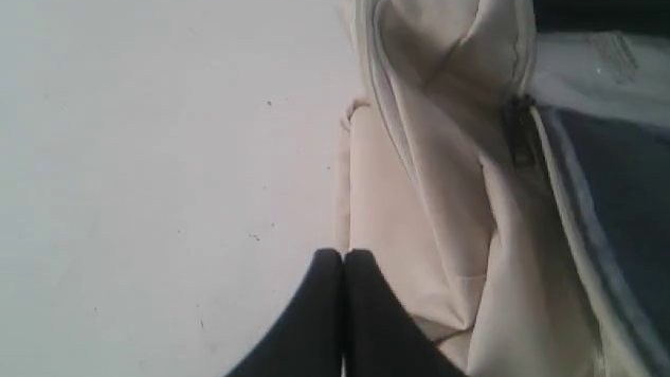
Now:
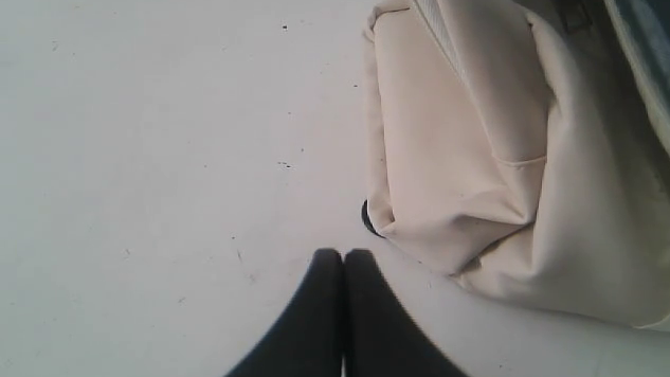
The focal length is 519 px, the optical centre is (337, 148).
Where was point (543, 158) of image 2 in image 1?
[484, 276]
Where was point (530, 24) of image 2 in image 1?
[482, 166]
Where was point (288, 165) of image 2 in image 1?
[258, 238]
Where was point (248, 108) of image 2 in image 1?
[226, 179]
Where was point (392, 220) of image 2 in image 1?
hidden
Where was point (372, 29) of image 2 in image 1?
[349, 118]
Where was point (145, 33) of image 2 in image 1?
[136, 91]
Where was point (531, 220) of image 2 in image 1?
[470, 327]
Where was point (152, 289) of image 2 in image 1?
[116, 354]
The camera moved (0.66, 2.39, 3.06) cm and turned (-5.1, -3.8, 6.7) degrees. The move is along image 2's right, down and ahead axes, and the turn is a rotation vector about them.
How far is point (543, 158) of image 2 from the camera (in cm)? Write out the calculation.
Match in image 1: (484, 276)
Lens distortion: small
Without the rotation = (484, 276) rotated by (5.1, 3.8, -6.7) degrees = (531, 210)
Parallax in y = 210 - 158 = 52 px
Pixels from centre = 210 - 148 = 62 px
Depth = (focal length * move down - pixels from centre * move ahead) / parallax = (519 * 2.39 - 62 * 3.06) / 52 = (1240.41 - 189.72) / 52 = 1050.69 / 52 = 20.2 cm
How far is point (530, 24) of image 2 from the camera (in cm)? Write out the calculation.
Match in image 1: (482, 166)
Lens distortion: small
Without the rotation = (482, 166) rotated by (5.1, 3.8, -6.7) degrees = (519, 100)
Parallax in y = 100 - 24 = 76 px
Pixels from centre = 100 - 148 = -48 px
Depth = (focal length * move down - pixels from centre * move ahead) / parallax = (519 * 2.39 - (-48) * 3.06) / 76 = (1240.41 - (-146.88)) / 76 = 1387.29 / 76 = 18.3 cm
